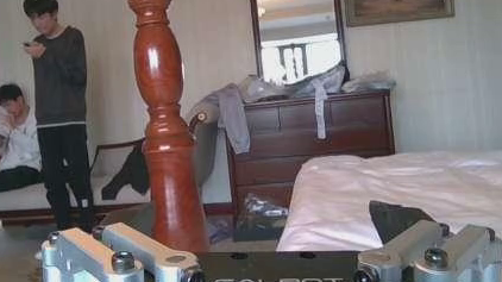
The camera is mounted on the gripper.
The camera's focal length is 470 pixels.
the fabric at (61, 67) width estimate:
1.1 feet
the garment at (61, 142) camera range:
9.9 feet
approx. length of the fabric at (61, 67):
1.8 feet
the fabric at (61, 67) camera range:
9.7 feet
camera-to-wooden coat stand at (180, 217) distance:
2.5 feet
